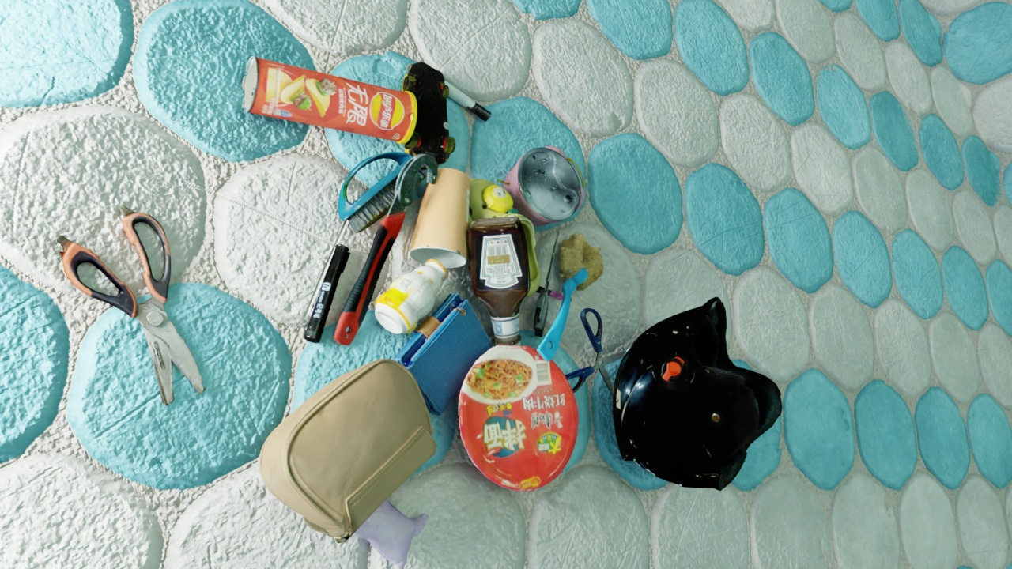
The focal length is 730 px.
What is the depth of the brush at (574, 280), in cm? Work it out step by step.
Edges: (579, 233), (549, 360)
Actual size across the view ≈ 19.2 cm
Size in pixels = √((579 - 549)² + (360 - 233)²) = 130 px
Depth = focal length × actual size / size in pixels = 730 × 19.2 / 130 = 107.8 cm
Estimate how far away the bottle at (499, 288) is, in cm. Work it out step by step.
Edges: (495, 218), (505, 345)
Actual size across the view ≈ 17.5 cm
Size in pixels = √((505 - 495)² + (345 - 218)²) = 127 px
Depth = focal length × actual size / size in pixels = 730 × 17.5 / 127 = 100.6 cm
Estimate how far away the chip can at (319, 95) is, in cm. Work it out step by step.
Edges: (242, 83), (416, 123)
Actual size across the view ≈ 23.2 cm
Size in pixels = √((416 - 242)² + (123 - 83)²) = 179 px
Depth = focal length × actual size / size in pixels = 730 × 23.2 / 179 = 94.6 cm
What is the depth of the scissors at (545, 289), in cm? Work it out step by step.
Edges: (558, 230), (537, 337)
Actual size across the view ≈ 16.0 cm
Size in pixels = √((558 - 537)² + (337 - 230)²) = 109 px
Depth = focal length × actual size / size in pixels = 730 × 16.0 / 109 = 107.2 cm
